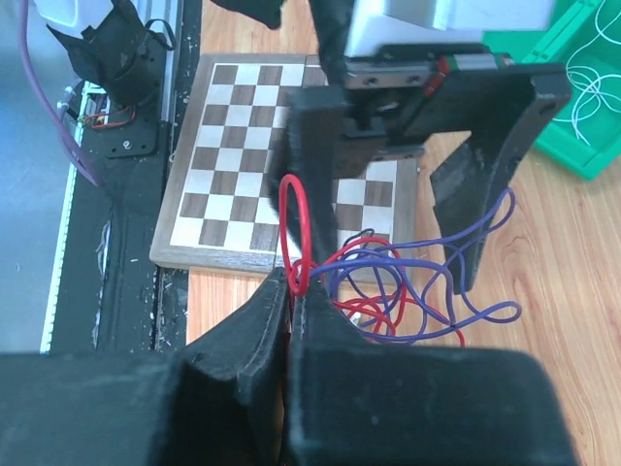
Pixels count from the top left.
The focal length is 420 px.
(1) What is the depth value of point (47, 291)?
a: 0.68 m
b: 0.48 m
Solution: b
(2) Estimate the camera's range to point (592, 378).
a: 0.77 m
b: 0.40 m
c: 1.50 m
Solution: b
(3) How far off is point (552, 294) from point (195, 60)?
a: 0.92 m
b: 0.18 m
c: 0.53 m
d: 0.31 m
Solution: c
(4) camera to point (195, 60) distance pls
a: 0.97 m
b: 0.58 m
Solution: b
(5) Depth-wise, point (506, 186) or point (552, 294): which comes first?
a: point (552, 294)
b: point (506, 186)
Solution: b
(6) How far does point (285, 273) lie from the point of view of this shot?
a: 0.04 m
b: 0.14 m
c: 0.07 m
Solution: b
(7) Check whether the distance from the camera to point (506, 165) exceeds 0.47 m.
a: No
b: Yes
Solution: a
